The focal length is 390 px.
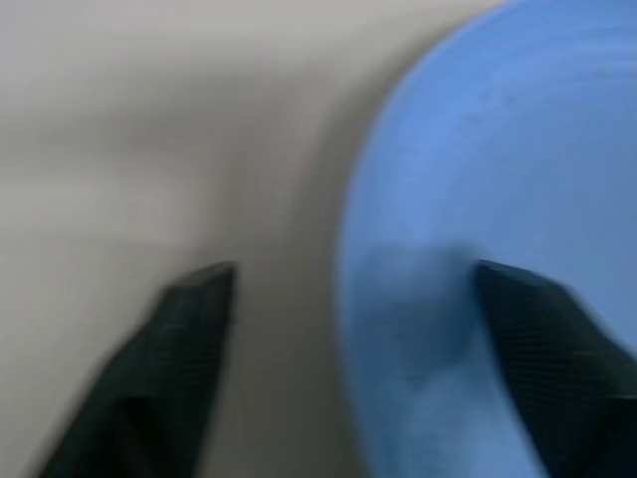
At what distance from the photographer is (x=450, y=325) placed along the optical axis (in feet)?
0.319

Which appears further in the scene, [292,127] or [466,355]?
[292,127]

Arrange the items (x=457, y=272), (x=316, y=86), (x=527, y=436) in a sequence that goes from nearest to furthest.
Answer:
(x=527, y=436) → (x=457, y=272) → (x=316, y=86)

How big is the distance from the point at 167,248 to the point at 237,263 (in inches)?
0.75

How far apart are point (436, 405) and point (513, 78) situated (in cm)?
9.5

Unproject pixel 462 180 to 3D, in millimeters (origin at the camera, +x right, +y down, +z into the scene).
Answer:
(40, -16, 108)

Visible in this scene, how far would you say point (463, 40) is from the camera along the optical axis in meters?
0.111

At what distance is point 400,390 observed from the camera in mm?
88

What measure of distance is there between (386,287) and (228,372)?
0.042 meters

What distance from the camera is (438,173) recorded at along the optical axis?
107mm

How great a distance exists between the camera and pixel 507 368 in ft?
0.275

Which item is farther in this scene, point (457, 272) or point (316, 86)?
point (316, 86)

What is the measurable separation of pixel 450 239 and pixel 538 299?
0.105ft

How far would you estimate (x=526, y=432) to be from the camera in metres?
0.077

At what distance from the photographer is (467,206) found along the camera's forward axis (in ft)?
0.351

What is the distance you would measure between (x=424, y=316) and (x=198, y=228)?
0.206 feet

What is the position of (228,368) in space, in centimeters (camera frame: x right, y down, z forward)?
(-2.1, 3.0, 9.1)

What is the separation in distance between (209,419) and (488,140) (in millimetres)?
101

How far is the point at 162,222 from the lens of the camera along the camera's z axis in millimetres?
106

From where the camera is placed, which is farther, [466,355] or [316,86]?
[316,86]

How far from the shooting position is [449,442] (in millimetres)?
86

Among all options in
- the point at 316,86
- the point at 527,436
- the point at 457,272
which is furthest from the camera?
the point at 316,86

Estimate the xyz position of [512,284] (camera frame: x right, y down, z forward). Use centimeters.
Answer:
(4.1, 1.0, 8.3)
